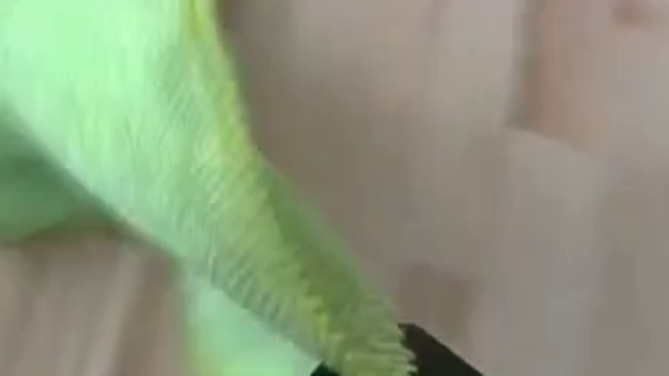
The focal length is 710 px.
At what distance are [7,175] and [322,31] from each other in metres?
0.13

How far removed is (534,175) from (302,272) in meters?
0.22

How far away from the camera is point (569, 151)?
307mm

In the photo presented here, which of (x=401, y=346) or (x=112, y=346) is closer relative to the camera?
(x=401, y=346)

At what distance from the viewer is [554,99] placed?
0.31 m

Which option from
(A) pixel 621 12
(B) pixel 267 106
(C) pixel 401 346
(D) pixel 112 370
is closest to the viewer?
(C) pixel 401 346

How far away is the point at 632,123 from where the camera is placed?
320 mm

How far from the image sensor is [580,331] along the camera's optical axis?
0.925ft

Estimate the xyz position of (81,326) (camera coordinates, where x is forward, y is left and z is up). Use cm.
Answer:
(23.6, 8.5, -4.7)

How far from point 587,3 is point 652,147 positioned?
0.244 feet

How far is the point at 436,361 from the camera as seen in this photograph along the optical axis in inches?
3.50

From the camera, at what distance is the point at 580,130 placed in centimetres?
31.2

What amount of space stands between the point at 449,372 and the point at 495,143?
22.4 centimetres

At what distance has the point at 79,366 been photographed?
0.761 feet

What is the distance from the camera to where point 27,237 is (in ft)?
0.79

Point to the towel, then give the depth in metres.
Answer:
(372, 357), 0.087 metres

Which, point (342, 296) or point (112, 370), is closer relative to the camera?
point (342, 296)

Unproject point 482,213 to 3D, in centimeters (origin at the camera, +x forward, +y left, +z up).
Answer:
(28.7, -6.0, -1.1)
